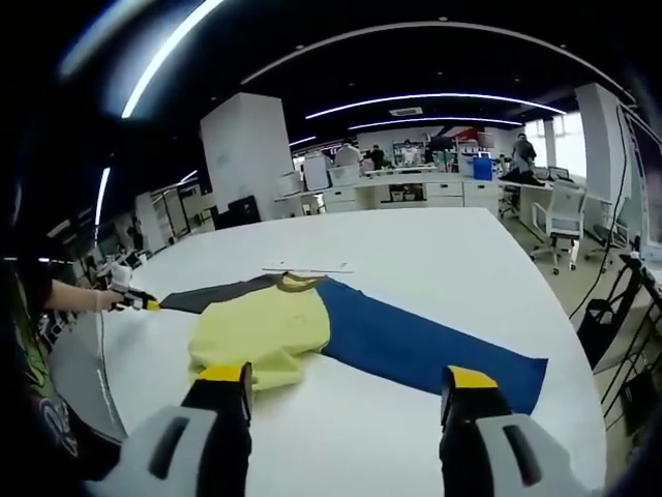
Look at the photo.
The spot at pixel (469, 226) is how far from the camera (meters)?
0.648 m.

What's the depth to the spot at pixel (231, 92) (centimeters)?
204.3 cm from the camera.

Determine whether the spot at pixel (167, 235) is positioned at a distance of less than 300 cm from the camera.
no

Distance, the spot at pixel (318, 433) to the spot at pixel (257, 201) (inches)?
Straight line: 113.3 in.

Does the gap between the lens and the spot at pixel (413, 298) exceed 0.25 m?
yes

